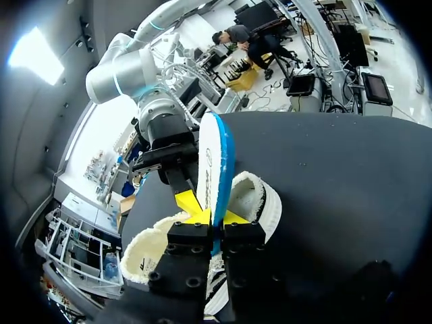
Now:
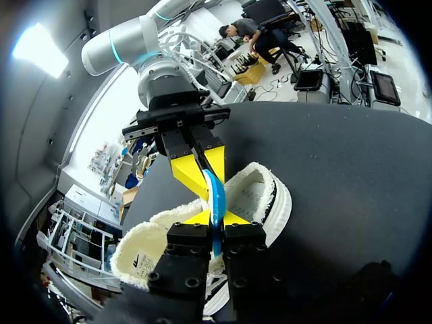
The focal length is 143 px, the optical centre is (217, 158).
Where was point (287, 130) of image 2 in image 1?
[278, 140]
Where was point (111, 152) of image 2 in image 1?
[107, 160]
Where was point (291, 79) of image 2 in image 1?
[284, 84]
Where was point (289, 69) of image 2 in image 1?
[282, 74]
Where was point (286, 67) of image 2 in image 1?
[278, 73]
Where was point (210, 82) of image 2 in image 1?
[203, 89]
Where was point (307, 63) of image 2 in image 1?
[299, 68]
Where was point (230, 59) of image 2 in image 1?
[223, 66]
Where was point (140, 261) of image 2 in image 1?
[146, 264]
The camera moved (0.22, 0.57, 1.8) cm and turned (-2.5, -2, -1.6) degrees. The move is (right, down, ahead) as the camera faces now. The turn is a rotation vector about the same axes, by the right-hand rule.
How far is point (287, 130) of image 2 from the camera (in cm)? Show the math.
In image 1: (278, 140)
Lens distortion: too large to triangulate
Estimated depth ≈ 19.7 cm
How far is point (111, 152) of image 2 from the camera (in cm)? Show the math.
In image 1: (107, 160)
Lens distortion: too large to triangulate
Estimated depth ≈ 364.6 cm
